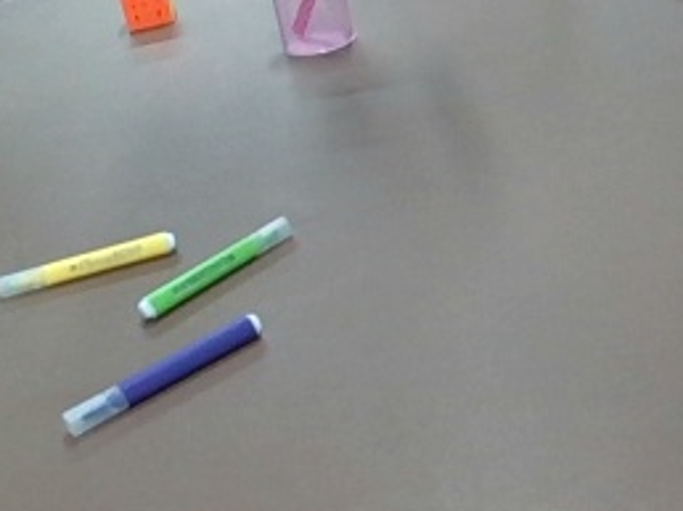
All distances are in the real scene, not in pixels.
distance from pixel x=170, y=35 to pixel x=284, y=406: 0.892 m
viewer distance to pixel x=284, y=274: 0.725 m
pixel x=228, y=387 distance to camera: 0.611 m
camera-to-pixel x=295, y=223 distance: 0.792 m
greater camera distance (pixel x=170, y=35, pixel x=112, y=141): pixel x=170, y=35
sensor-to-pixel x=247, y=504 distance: 0.511 m
